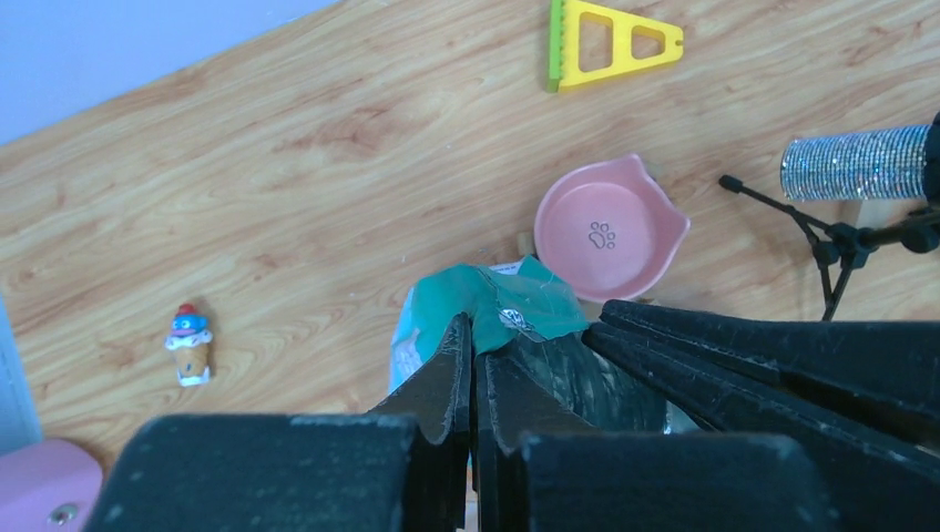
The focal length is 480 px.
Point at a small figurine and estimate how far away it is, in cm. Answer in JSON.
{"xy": [191, 337], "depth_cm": 46.3}
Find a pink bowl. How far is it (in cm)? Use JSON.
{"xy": [612, 227], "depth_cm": 45.9}
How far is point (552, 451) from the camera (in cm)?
3.3
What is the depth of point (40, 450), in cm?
46.6
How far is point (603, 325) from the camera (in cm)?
11.4
